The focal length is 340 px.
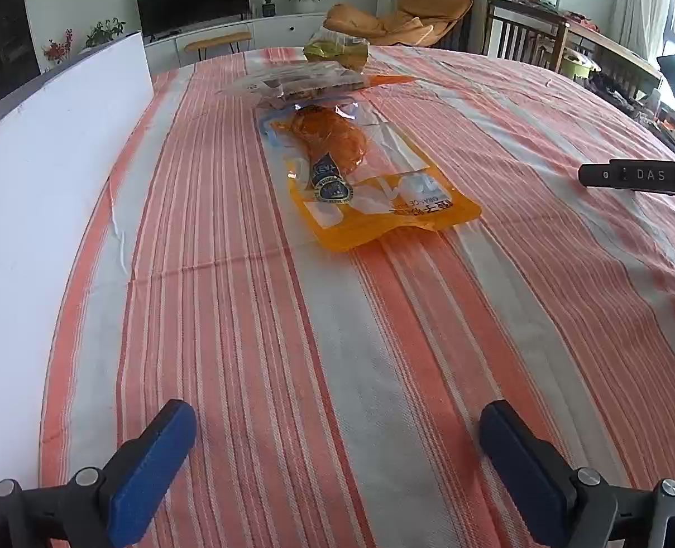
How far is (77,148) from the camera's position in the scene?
179mm

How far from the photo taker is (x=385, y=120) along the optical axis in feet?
0.895

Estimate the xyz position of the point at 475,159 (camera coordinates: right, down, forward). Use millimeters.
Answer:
(102, -87, 233)

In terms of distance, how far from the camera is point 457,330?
134 mm

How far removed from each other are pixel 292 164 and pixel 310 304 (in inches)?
3.91

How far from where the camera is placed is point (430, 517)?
86mm

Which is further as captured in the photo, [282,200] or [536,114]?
[536,114]

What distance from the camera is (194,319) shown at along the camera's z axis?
0.137 meters

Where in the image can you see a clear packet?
(304, 83)

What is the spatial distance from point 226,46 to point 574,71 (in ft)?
7.768

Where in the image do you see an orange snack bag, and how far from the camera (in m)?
(359, 184), 0.187 m

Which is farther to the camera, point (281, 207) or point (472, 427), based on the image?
point (281, 207)

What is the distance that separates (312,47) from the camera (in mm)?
330

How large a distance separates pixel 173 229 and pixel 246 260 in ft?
0.183

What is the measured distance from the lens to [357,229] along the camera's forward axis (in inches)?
6.24

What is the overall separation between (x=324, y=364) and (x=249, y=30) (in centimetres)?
282.1

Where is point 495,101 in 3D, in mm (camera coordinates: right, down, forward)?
(184, -207, 340)

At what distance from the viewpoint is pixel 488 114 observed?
1.000 feet
